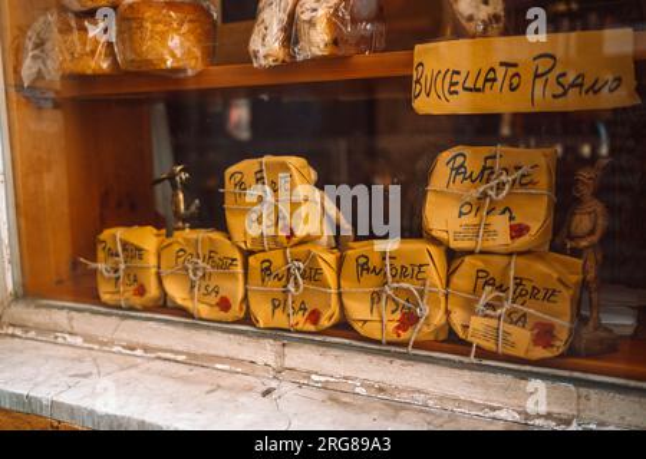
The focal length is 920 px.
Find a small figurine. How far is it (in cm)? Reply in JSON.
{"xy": [592, 256], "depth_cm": 118.1}
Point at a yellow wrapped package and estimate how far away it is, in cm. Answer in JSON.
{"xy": [516, 303], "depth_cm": 117.3}
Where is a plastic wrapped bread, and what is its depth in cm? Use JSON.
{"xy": [66, 48], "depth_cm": 143.6}
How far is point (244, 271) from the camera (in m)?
1.333
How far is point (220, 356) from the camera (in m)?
1.336
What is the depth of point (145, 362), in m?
1.365
